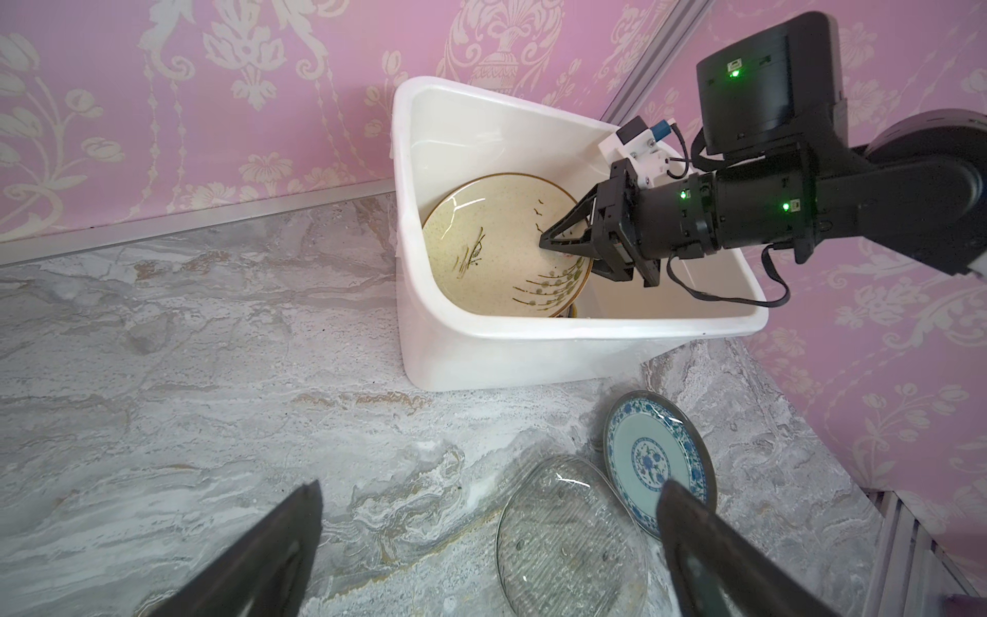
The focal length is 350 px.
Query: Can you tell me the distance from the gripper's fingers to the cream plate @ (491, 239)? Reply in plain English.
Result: approx 302mm
